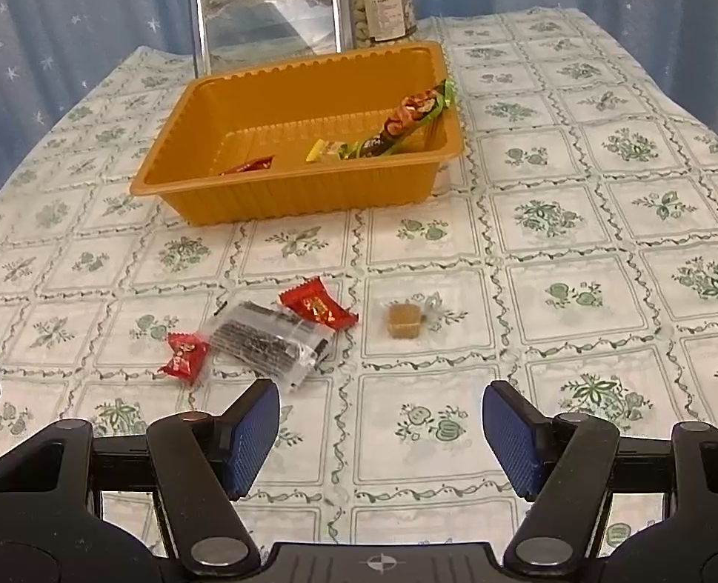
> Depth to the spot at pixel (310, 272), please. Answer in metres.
around 0.42 metres
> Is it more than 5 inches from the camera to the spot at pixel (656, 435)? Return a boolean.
true
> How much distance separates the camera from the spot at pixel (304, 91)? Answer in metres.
around 0.56 metres
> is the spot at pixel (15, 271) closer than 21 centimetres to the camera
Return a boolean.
false
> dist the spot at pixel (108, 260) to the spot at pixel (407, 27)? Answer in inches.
around 19 inches
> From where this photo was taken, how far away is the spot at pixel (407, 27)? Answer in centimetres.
around 68 centimetres
